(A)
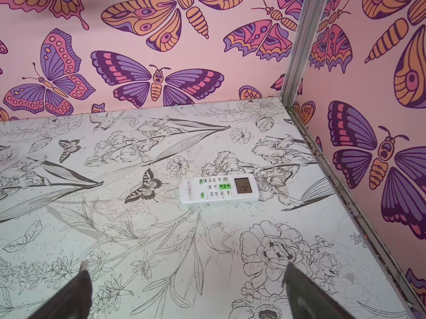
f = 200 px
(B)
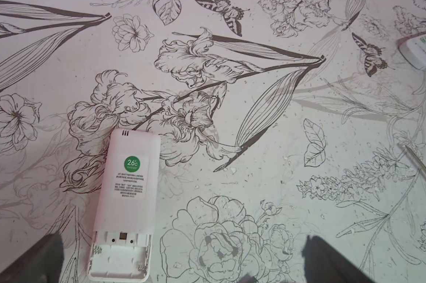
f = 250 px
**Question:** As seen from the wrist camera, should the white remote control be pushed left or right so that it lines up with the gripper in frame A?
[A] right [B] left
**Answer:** B

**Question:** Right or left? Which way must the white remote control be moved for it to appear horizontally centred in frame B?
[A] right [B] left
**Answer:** A

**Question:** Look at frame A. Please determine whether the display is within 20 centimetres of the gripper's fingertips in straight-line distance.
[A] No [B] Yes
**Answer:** A

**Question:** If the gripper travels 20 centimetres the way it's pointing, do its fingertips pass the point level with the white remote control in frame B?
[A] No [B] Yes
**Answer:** B

